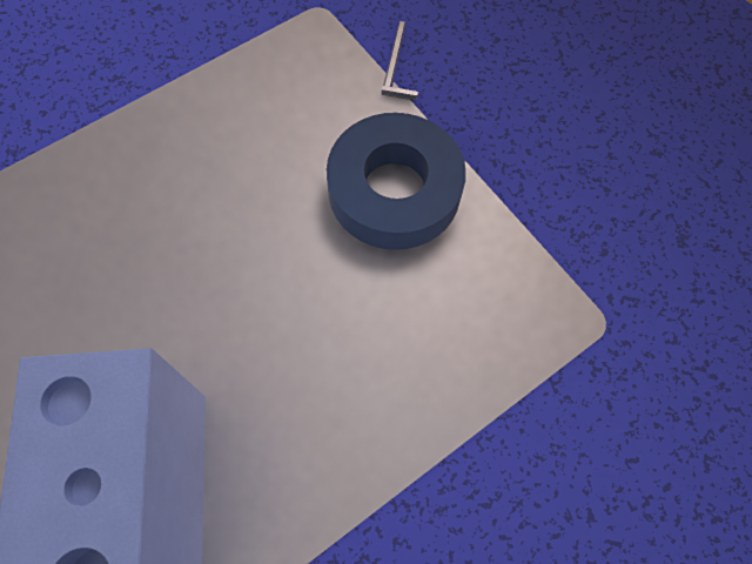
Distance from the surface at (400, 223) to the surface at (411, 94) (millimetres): 89
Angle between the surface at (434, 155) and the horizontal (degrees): 0
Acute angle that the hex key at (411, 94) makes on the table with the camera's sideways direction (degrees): 79
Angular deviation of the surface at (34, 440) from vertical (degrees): 90
